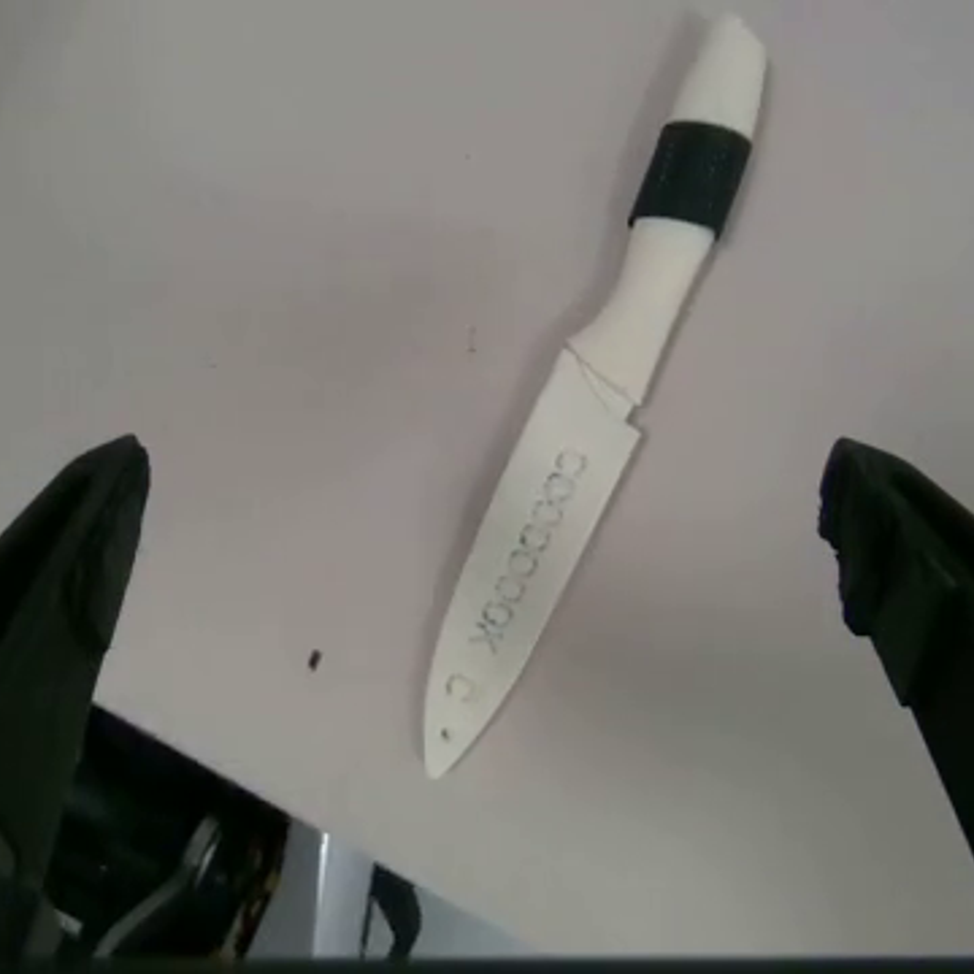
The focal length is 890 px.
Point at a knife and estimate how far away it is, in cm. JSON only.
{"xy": [561, 474], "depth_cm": 21.6}
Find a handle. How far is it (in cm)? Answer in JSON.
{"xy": [693, 174], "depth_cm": 21.0}
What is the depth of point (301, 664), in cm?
23.1
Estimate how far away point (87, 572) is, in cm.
9.9
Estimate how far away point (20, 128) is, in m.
0.243
